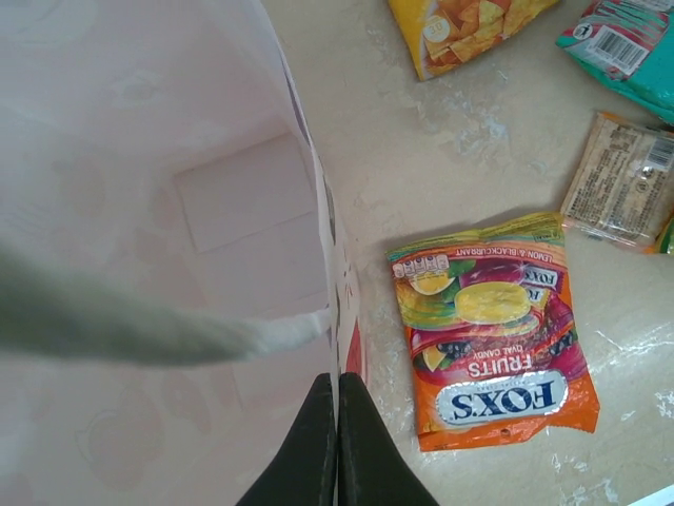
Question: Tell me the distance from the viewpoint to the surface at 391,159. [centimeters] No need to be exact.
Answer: 34

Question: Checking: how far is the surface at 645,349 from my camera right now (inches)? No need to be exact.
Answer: 12

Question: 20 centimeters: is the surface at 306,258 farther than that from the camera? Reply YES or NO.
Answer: YES.

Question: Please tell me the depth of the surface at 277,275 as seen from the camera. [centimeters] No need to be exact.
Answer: 33

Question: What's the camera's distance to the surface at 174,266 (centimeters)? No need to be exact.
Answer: 34

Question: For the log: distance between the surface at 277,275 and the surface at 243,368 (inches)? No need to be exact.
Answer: 3

